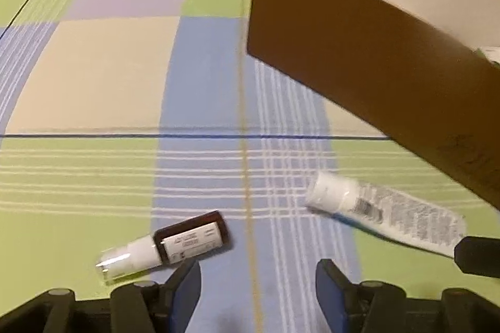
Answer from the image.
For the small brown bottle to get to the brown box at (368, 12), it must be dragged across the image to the right.
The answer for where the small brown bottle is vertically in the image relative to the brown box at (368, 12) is down.
